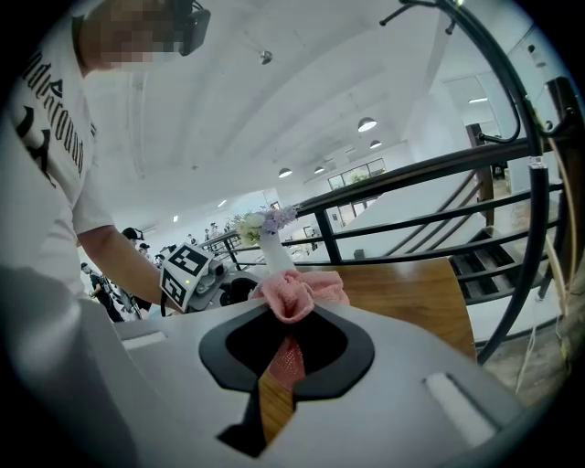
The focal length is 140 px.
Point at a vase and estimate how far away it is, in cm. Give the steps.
Location: (277, 259)
Edges: (264, 255), (284, 248)
Size in pixels = √((284 − 264)² + (255 − 248)²) = 21 px
True size ≈ 6.7 cm
Depth = focal length × true size / size in pixels = 140 × 6.7 / 21 = 44.7 cm
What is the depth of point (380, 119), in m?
3.773
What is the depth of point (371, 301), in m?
0.313
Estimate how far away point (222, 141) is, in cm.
319.0
